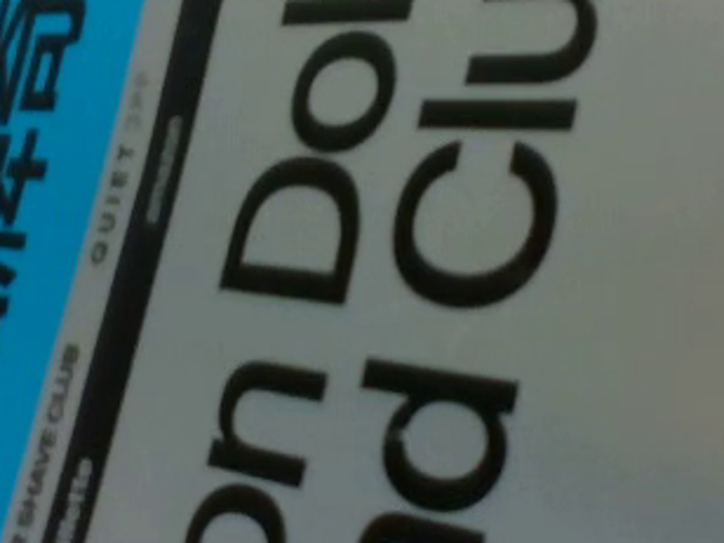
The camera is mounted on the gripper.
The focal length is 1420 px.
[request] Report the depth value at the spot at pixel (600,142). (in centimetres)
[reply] ~14.5 cm.
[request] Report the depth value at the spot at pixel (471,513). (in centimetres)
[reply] ~14.4 cm.
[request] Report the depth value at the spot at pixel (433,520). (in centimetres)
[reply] ~14.6 cm.
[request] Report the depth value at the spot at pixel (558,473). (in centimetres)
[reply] ~13.9 cm.
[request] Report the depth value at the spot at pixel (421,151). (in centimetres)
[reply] ~15.9 cm.
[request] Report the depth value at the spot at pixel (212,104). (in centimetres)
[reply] ~18.2 cm.
